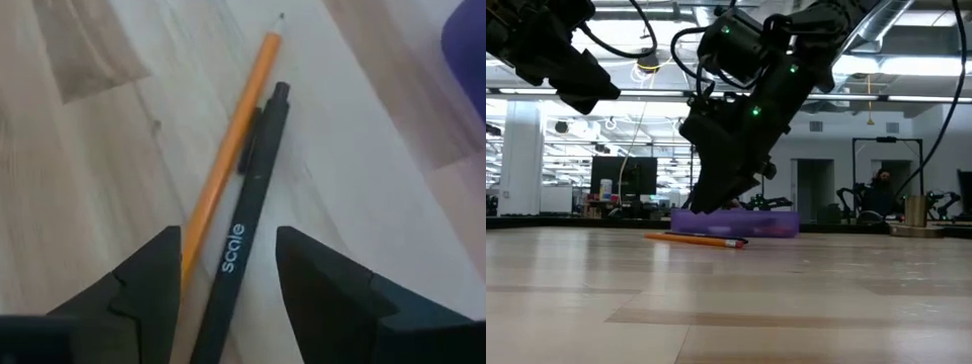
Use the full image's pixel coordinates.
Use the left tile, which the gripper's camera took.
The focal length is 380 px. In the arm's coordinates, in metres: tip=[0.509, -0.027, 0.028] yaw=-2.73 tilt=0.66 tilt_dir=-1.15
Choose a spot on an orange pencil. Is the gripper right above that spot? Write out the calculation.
Orange pencil: pixel (228, 151)
Where the gripper would land: (224, 251)
Offset right in the image ≈ 0.003 m
Offset up in the image ≈ 0.041 m
Image right, in the arm's axes = (cos(yaw), sin(yaw)) = (cos(-2.73), sin(-2.73)) = (-0.916, -0.400)
Image up, in the arm's axes = (-sin(yaw), cos(yaw)) = (0.400, -0.916)
Move = offset right · image right + offset up · image up = 0.003 · (-0.916, -0.400) + 0.041 · (0.400, -0.916) = (0.014, -0.039) m
New position = tip + move = (0.509, -0.027) + (0.014, -0.039) = (0.523, -0.066) m
Distance to move = √(0.014² + (-0.039)²) = 0.041 m
Lined up (within 0.02 m)? 0.041 ≥ 0.02, so no
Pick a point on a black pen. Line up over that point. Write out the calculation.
Black pen: pixel (237, 254)
Where the gripper would land: (224, 251)
Offset right in the image ≈ 0.005 m
Offset up in the image ≈ -0.001 m
Image right, in the arm's axes = (cos(yaw), sin(yaw)) = (cos(-2.73), sin(-2.73)) = (-0.916, -0.400)
Image up, in the arm's axes = (-sin(yaw), cos(yaw)) = (0.400, -0.916)
Move = offset right · image right + offset up · image up = 0.005 · (-0.916, -0.400) + (-0.001) · (0.400, -0.916) = (-0.005, -0.001) m
New position = tip + move = (0.509, -0.027) + (-0.005, -0.001) = (0.504, -0.028) m
Distance to move = √((-0.005)² + (-0.001)²) = 0.005 m
Lined up before moving (within 0.02 m)? 0.005 < 0.02, so yes
